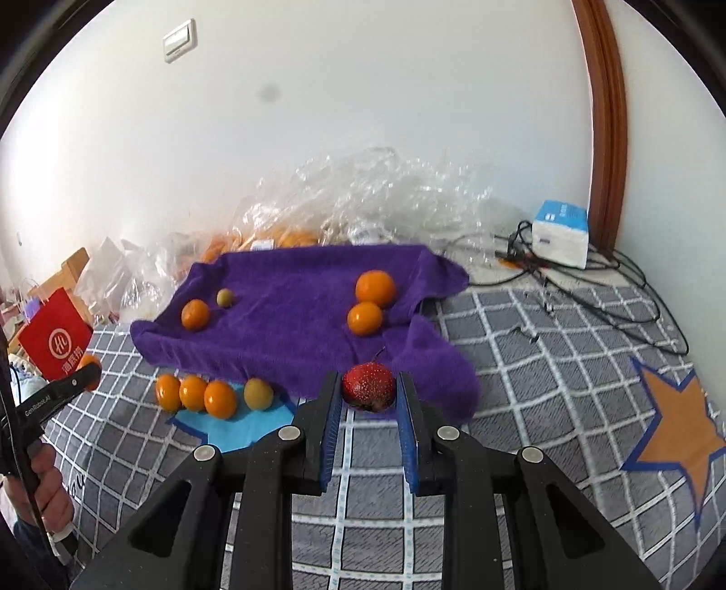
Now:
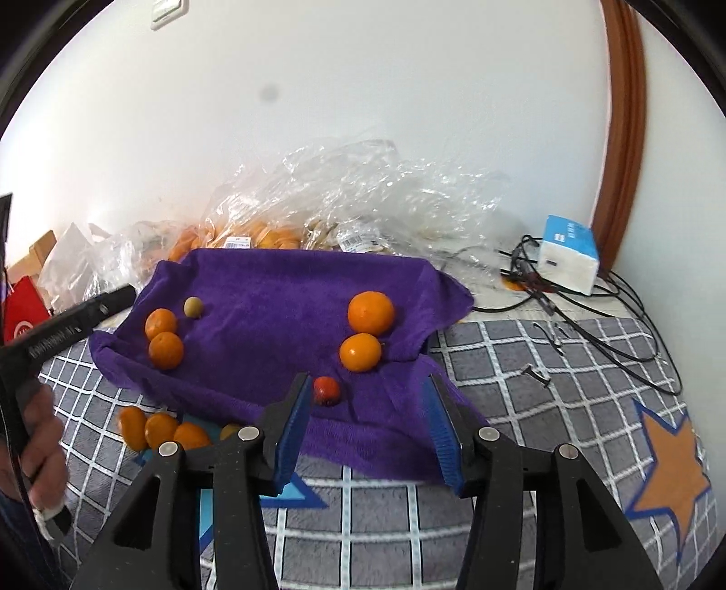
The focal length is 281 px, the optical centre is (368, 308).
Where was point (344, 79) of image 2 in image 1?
[344, 96]
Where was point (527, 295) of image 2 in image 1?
[522, 271]
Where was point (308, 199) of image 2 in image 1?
[322, 204]
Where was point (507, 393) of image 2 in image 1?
[496, 349]
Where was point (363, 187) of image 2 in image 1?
[369, 190]
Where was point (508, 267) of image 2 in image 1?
[506, 249]
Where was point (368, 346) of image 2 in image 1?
[370, 311]
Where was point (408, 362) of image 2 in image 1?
[407, 325]
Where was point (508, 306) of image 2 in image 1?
[503, 280]
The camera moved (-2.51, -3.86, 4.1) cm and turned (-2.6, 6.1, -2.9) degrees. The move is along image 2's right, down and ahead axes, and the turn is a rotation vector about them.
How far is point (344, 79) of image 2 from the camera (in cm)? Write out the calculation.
Same point in image 1: (344, 96)
Lens distortion: too large to triangulate
Depth by eye ≈ 30.5 cm
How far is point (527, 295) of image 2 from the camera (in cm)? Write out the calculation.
Same point in image 1: (522, 271)
Lens distortion: too large to triangulate
Depth by eye ≈ 30.2 cm
